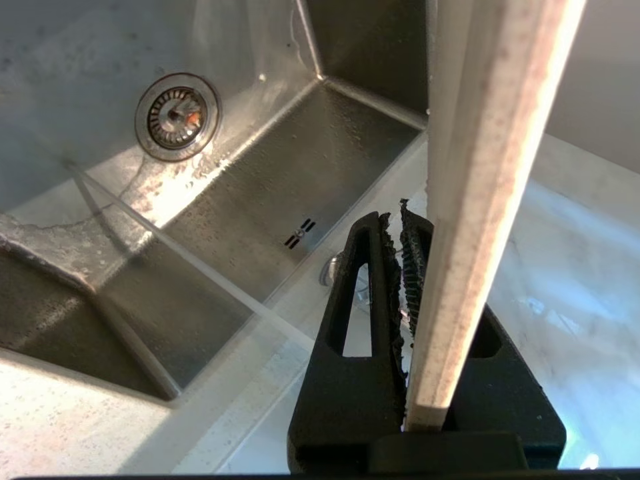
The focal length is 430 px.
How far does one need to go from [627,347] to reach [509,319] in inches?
5.81

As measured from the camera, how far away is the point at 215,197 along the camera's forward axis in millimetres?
630

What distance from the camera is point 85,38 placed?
438 mm

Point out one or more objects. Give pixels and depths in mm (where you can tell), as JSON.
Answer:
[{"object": "steel sink", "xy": [303, 167], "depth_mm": 632}, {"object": "board", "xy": [489, 167]}]

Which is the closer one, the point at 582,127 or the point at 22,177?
the point at 22,177

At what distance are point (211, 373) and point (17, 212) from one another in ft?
0.879

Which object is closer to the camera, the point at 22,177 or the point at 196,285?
the point at 22,177

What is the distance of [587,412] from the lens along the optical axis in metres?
0.489

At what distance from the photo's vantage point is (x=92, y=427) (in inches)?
15.64

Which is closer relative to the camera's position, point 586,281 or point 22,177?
point 22,177

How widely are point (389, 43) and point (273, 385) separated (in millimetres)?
474

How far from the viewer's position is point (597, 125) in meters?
0.618

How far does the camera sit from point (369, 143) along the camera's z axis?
2.081 feet

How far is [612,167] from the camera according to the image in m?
0.641

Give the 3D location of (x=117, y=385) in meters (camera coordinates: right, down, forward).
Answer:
(-0.189, 0.136, 0.415)

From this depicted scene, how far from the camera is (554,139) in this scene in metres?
0.689

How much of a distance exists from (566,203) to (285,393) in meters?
0.500

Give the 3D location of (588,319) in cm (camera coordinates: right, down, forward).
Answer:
(35.8, 10.6, 54.0)
